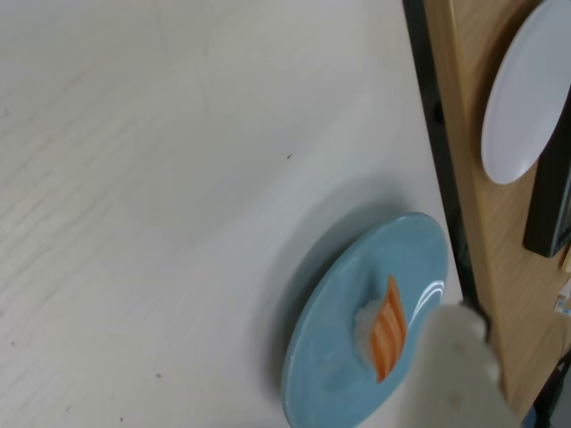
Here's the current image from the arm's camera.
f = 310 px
Along the camera's viewing axis, the spot at pixel (372,310) is 27.7 centimeters out.
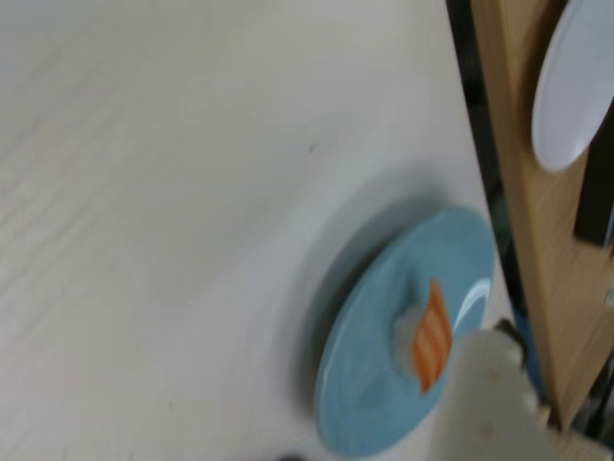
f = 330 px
Along the camera's viewing axis, the spot at pixel (159,150) is 13.9 centimeters out.
